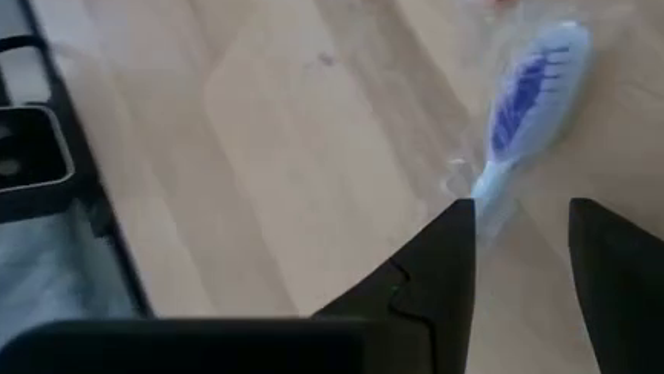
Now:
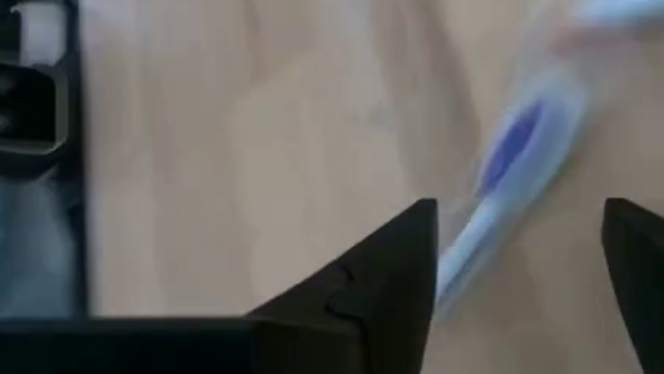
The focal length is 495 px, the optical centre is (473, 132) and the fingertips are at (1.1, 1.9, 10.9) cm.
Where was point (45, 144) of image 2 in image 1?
[58, 177]
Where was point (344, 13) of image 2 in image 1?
out of view
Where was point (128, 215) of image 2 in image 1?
[153, 223]
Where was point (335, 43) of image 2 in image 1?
[271, 2]
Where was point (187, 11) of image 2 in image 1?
[139, 16]
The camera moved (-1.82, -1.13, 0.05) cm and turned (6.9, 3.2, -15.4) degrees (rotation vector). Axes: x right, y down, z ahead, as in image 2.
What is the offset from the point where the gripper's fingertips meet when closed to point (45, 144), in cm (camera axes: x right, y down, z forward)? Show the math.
Same point in image 1: (58, 177)
Lens distortion: small
Corrected for the turn = (58, 177) rotated by (-6.9, -3.2, 15.4) degrees = (2, 118)
Disparity in x = 2 - 45 = -43 px
Pixels from centre = 2 - 473 = -471 px
Depth = (focal length × move right - pixels from centre × move ahead) / disparity = (495 × (-1.82) - (-471) × 0.05) / (-43) = (-900.9 - (-23.55)) / (-43) = -877.35 / (-43) = 20.4 cm
Right of the camera ≈ -17.9 cm
Down from the camera ≈ 0.5 cm
Offset = (right, down, depth) - fingertips = (-17.9, 0.5, 20.4) - (1.1, 1.9, 10.9) = (-19.0, -1.4, 9.5) cm
If I closed now, would that point be between the fingertips? no
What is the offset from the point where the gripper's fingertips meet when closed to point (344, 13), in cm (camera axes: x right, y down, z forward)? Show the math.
Same point in image 1: out of view, so can't triangulate
Depth by eye ≈ 16.0 cm
Right of the camera = (x - centre x) × depth / focal length = (344 - 473) × 16.0 / 495 = -4.2 cm
Down from the camera = (y - centre y) × depth / focal length = (13 - 132) × 16.0 / 495 = -3.8 cm
Offset = (right, down, depth) - fingertips = (-4.2, -3.8, 16.0) - (1.1, 1.9, 10.9) = (-5.3, -5.7, 5.1) cm
If I closed now, would that point be between the fingertips? no
